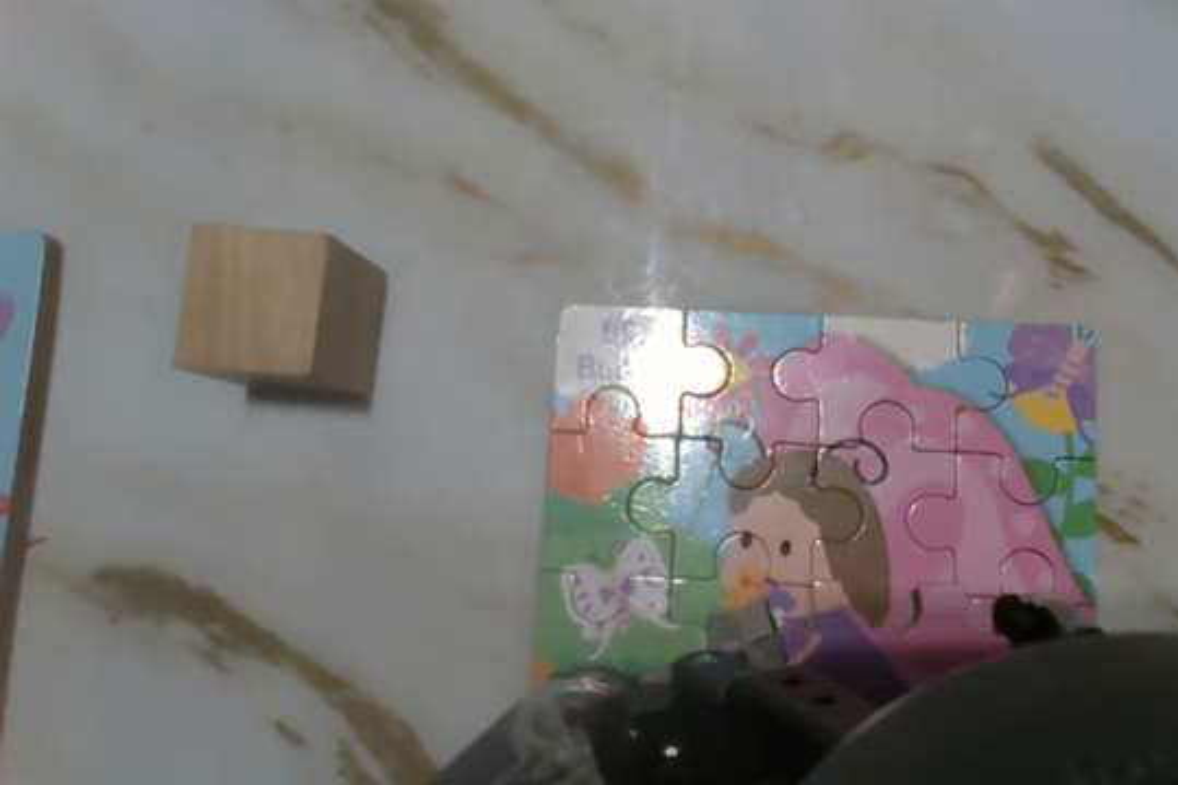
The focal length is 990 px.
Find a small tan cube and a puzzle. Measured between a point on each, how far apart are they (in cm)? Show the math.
Small tan cube: pixel (285, 291), depth ≈ 20.0 cm
Puzzle: pixel (818, 466), depth ≈ 21.7 cm
Gap in the image plane ≈ 11.5 cm
Depth gap = 21.7 - 20.0 = 1.7 cm
Straight-line distance = √(gap in the image plane² + depth gap²) = √(11.5² + 1.7²) = 11.6 cm
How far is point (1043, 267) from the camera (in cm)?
22.4
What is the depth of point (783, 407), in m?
0.22
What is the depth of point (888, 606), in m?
0.21
